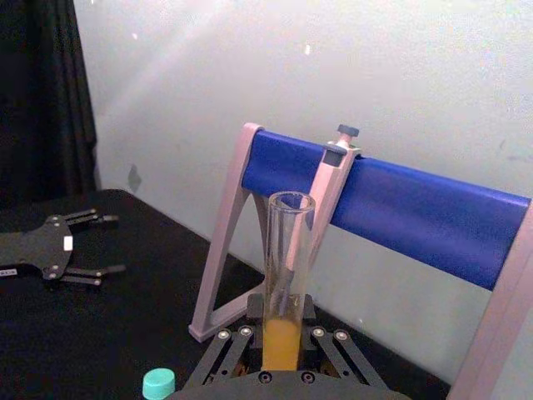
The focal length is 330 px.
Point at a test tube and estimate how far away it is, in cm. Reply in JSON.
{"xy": [278, 293], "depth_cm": 12.6}
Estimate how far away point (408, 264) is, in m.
0.400
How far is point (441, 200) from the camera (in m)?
0.249
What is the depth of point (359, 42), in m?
0.376
